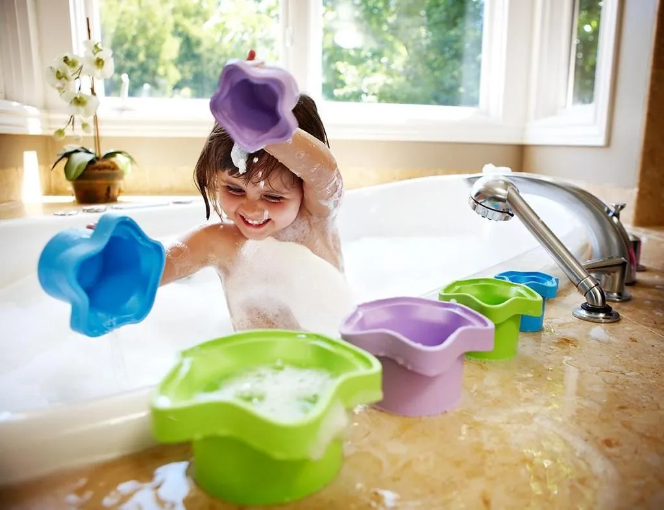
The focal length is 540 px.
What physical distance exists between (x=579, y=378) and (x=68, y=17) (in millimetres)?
2116

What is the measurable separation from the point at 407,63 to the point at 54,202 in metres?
1.50

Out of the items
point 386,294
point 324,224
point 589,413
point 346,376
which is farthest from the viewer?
point 386,294

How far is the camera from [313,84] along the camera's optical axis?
222 centimetres

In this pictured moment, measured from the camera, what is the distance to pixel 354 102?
7.57 feet

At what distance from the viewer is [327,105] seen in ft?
7.45

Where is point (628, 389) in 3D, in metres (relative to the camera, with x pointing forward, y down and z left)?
(0.57, 0.14, -0.31)

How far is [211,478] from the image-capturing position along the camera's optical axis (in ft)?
1.23

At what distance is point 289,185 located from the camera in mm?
937

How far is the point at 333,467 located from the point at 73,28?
2.11 metres

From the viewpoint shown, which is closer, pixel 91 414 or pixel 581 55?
pixel 91 414

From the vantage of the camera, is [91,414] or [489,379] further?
[489,379]

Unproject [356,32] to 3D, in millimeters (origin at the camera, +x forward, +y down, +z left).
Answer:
(2250, -932, -100)

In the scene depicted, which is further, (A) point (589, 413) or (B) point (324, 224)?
(B) point (324, 224)

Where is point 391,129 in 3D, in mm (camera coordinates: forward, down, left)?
(2180, -509, -242)

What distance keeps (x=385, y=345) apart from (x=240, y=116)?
0.76 ft

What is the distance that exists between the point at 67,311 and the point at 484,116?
182 cm

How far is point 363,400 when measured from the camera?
38cm

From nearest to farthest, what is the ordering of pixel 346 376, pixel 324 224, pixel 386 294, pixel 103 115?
pixel 346 376 < pixel 324 224 < pixel 386 294 < pixel 103 115

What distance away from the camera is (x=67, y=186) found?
2043 mm

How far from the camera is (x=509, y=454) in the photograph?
44 centimetres

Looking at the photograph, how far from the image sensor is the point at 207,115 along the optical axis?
2105 millimetres

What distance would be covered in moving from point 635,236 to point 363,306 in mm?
759
